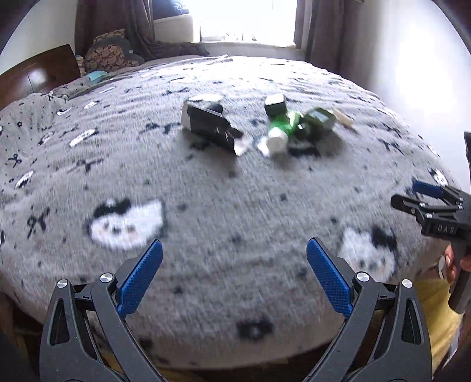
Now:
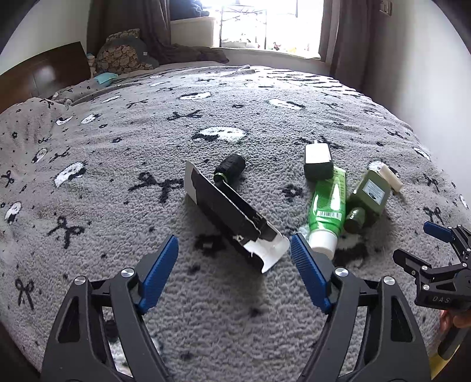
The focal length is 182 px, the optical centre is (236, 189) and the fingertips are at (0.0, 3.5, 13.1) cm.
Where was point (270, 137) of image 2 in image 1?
[242, 97]
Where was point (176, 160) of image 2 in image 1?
[173, 114]
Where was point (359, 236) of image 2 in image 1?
[309, 143]
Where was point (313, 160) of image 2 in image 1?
[271, 102]
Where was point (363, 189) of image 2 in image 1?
[309, 114]
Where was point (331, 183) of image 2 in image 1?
[285, 115]
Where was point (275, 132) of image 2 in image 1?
[245, 95]
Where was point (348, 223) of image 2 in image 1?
[297, 132]
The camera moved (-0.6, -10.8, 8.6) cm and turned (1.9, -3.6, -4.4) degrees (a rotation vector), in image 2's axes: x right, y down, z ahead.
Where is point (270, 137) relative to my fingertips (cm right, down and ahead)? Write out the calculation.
In image 1: (242, 97)
Lens distortion: too large to triangulate
Depth by eye ≈ 30.4 cm
Right of the camera ≈ 6.1 cm
Down from the camera ≈ -9.1 cm
Offset = (right, down, depth) - fingertips = (6.1, -9.1, 30.4) - (0.0, 3.5, 13.1) = (6.1, -12.6, 17.3) cm
Between the fingers? no
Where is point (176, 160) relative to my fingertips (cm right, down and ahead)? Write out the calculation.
In image 1: (173, 114)
Lens distortion: too large to triangulate
Depth by eye ≈ 26.0 cm
Right of the camera ≈ -8.9 cm
Down from the camera ≈ -4.3 cm
Offset = (right, down, depth) - fingertips = (-8.9, -4.3, 26.0) - (0.0, 3.5, 13.1) = (-8.9, -7.8, 12.9) cm
Between the fingers? no
